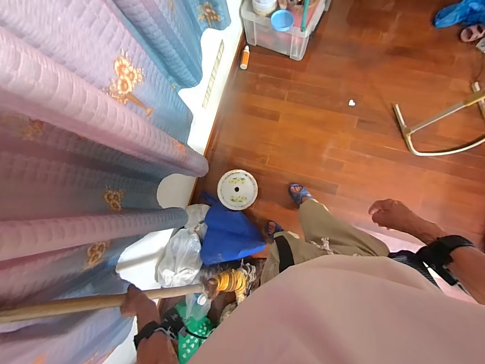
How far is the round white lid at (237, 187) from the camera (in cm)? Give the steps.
Edges: (216, 190), (258, 190)
Physical span: about 21.1 cm
Span in pixels = 258 - 216 = 42 px
Focal length: about 200 px
Distance from the camera = focal length * physical span / span in pixels = 200 * 21.1 / 42 = 100.5 cm
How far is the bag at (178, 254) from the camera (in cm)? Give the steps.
Edges: (191, 230), (164, 287)
Physical span: about 32.3 cm
Span in pixels = sqrt((191 - 164)^2 + (287 - 230)^2) = 63 px
Distance from the camera = focal length * physical span / span in pixels = 200 * 32.3 / 63 = 102.5 cm
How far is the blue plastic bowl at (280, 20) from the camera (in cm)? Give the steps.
Edges: (270, 20), (294, 20)
Physical span: about 12.5 cm
Span in pixels = 294 - 270 = 24 px
Distance from the camera = focal length * physical span / span in pixels = 200 * 12.5 / 24 = 104.2 cm
